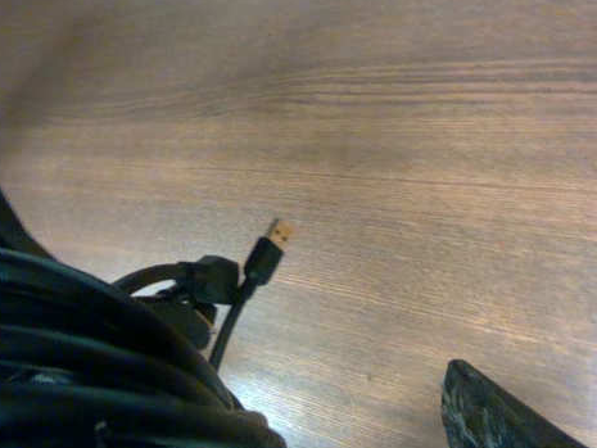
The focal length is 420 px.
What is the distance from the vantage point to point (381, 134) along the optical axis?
36.6 cm

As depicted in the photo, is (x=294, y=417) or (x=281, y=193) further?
(x=281, y=193)

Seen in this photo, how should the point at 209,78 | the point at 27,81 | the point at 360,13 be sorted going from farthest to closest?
the point at 27,81
the point at 209,78
the point at 360,13

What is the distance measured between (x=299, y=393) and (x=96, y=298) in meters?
0.305

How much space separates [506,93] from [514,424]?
1.035 ft

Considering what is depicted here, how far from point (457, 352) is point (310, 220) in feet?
0.553

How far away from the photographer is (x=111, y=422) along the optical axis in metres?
0.065

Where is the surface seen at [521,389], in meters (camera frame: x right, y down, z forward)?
(0.153, 0.114, 0.277)

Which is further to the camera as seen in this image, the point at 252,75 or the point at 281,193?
the point at 252,75

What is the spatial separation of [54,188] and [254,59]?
36.4 centimetres

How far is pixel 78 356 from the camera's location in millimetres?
81

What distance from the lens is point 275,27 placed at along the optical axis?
454 millimetres

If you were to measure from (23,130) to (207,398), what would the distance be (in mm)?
754

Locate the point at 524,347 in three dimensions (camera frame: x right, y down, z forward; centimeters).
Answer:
(15.7, 8.6, 28.1)

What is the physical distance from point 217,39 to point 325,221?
27.5 centimetres

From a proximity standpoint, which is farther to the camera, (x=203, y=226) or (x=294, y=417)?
(x=203, y=226)

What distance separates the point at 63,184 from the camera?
60.4 centimetres

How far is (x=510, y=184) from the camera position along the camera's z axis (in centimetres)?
30.5

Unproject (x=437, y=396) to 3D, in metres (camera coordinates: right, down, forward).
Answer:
(0.103, 0.128, 0.304)

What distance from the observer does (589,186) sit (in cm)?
27.8

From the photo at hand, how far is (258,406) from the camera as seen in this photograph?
37.9cm

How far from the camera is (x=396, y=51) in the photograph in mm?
374

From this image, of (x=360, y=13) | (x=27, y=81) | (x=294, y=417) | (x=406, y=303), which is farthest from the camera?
(x=27, y=81)
